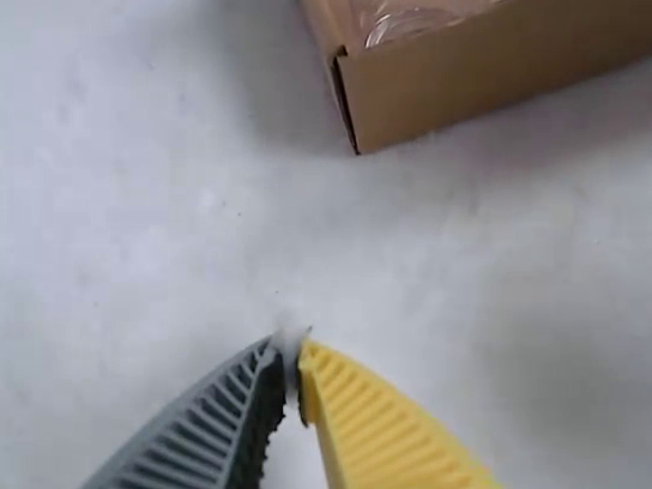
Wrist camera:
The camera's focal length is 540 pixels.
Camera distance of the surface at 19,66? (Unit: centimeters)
22.4 centimeters
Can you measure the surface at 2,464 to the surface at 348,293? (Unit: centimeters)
11.9 centimeters
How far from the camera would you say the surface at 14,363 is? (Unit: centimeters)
17.8 centimeters
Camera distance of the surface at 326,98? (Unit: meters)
0.193 meters
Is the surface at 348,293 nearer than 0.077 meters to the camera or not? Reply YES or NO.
NO
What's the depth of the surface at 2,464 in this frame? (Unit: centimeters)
16.7 centimeters
